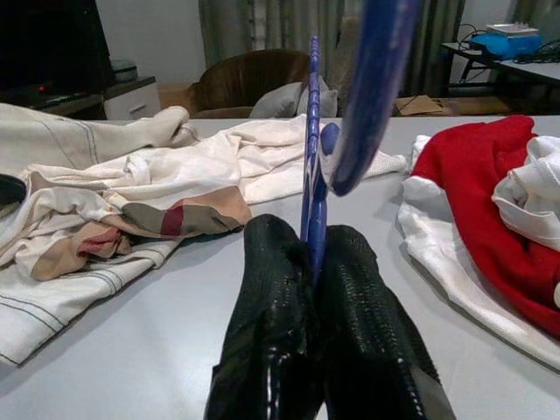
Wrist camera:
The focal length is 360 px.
closer to camera (pixel [351, 318] vs pixel [542, 69]): pixel [351, 318]
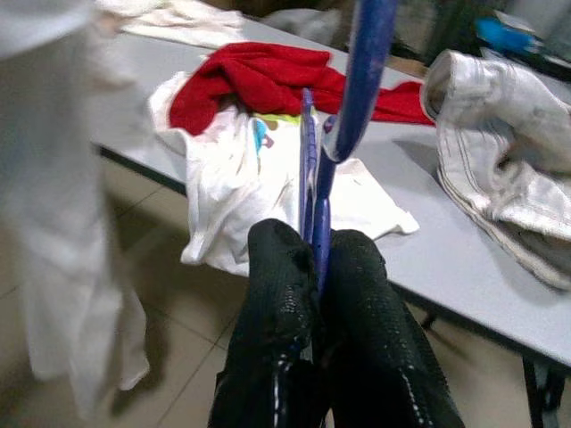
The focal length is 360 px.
closer to camera (pixel [214, 252] vs pixel [470, 106]): pixel [214, 252]
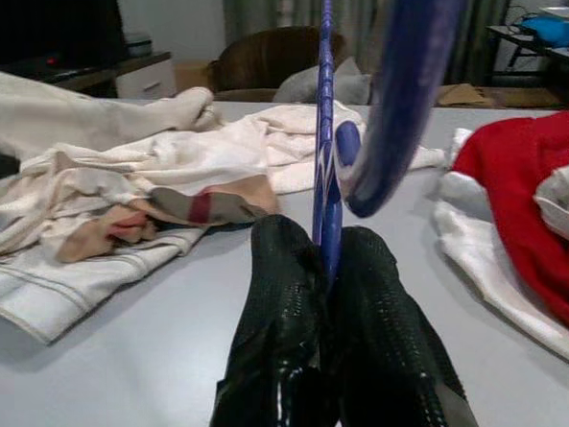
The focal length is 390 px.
closer to camera (pixel [43, 414] vs pixel [531, 179]): pixel [43, 414]
